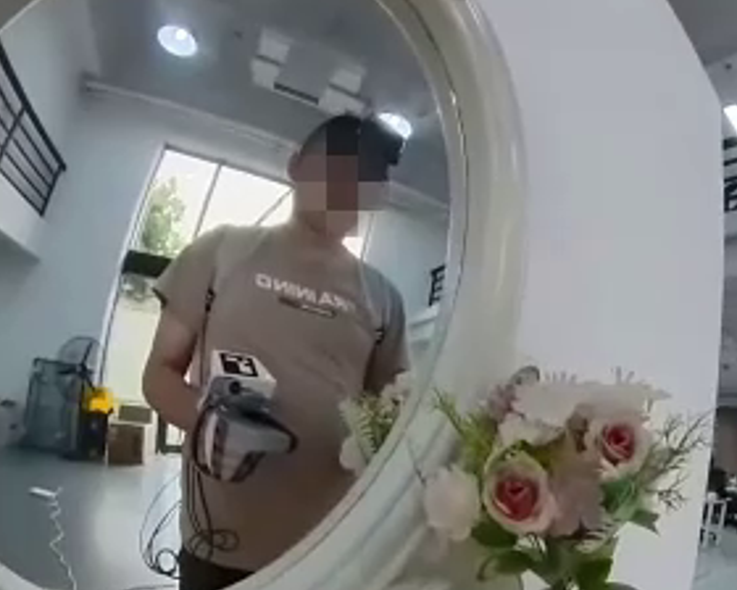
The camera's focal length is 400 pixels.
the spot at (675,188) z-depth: 56 cm
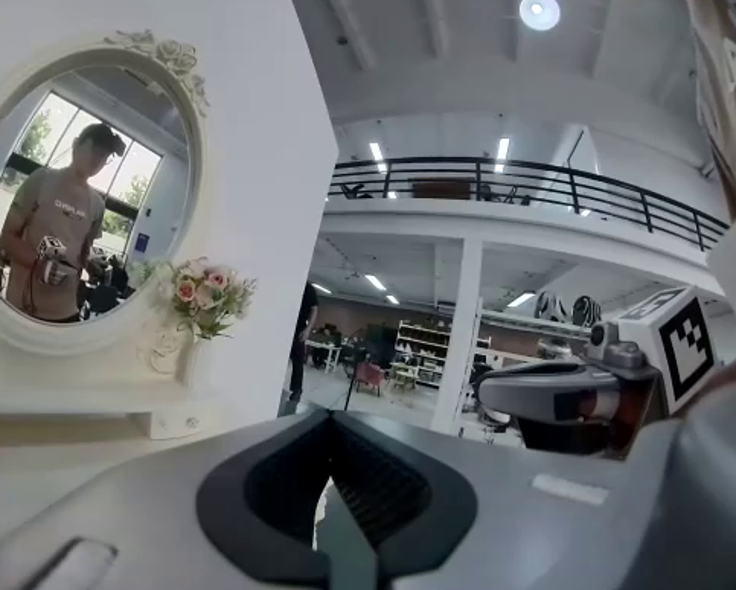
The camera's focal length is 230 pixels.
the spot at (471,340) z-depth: 243 cm
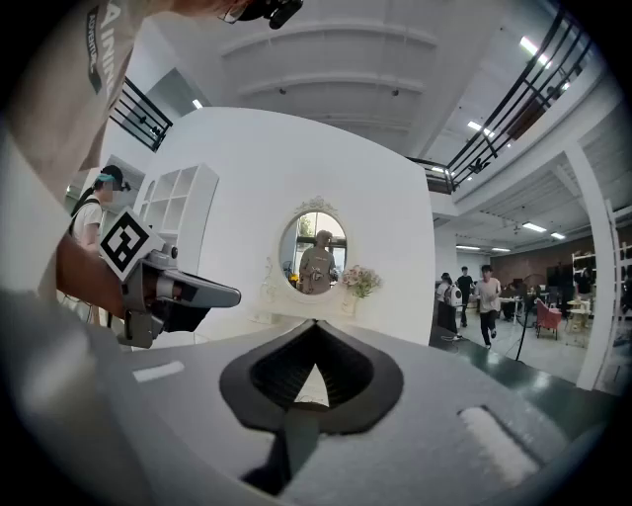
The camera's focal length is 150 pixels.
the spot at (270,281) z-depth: 97 cm
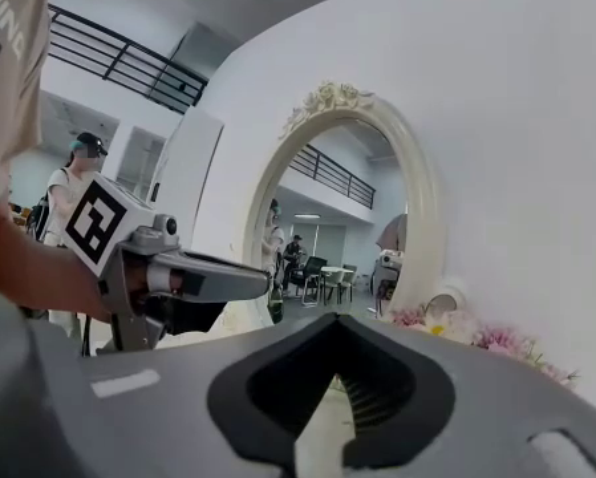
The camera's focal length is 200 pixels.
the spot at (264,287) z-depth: 19 cm
